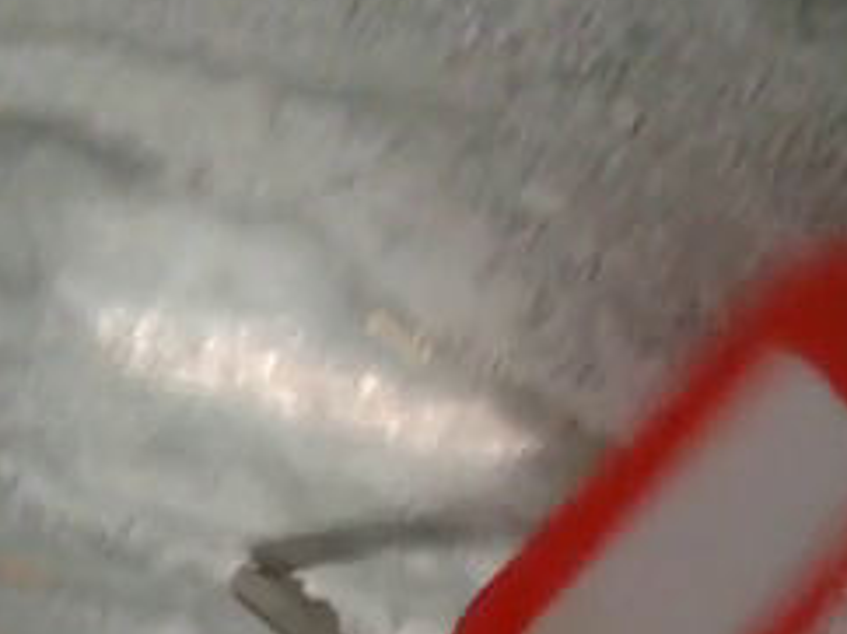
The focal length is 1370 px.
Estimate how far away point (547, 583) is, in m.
0.10
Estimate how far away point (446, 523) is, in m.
0.12
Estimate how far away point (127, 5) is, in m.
0.10
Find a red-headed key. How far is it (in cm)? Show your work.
Pixel: (817, 425)
Endpoints: (619, 450), (814, 626)
Size in pixels = sqrt((814 - 619)^2 + (626 - 450)^2) = 263 px
Actual size: about 2.0 cm
Depth = focal length * actual size / size in pixels = 1370 * 2.0 / 263 = 10.4 cm
